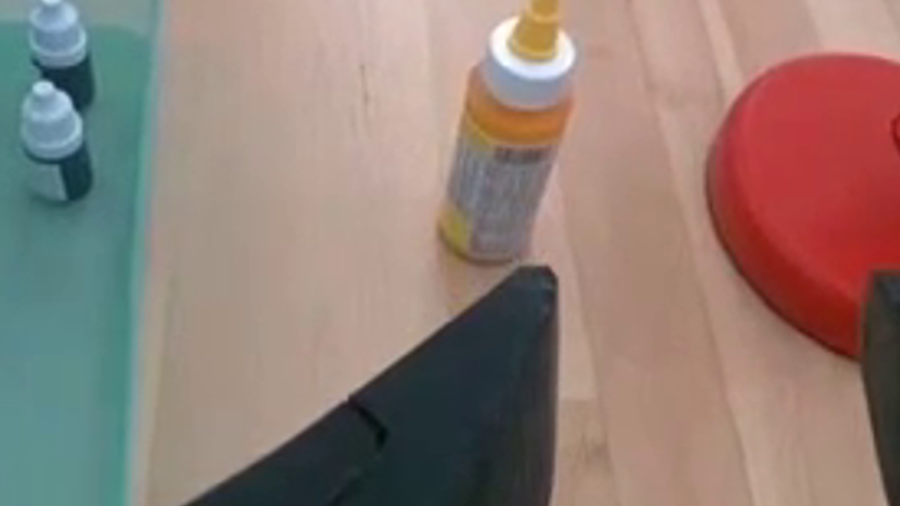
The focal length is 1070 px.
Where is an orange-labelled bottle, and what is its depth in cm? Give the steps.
Pixel: (504, 129)
Opposite edges: (464, 110), (563, 132)
Size in pixels = √((563 - 464)² + (132 - 110)²) = 101 px
Physical size ≈ 3.2 cm
Depth = focal length · physical size / size in pixels = 1070 · 3.2 / 101 = 33.9 cm
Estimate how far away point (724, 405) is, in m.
0.377
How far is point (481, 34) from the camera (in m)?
0.466
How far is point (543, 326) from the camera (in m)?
0.091
